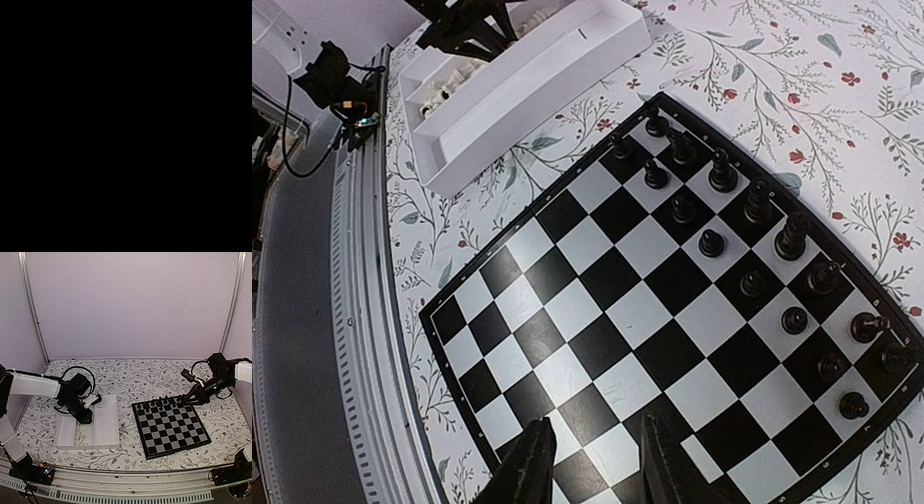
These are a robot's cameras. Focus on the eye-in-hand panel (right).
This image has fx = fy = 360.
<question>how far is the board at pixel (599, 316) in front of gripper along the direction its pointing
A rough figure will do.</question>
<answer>About 12 centimeters.</answer>
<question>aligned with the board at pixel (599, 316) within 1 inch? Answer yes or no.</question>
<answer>No.</answer>
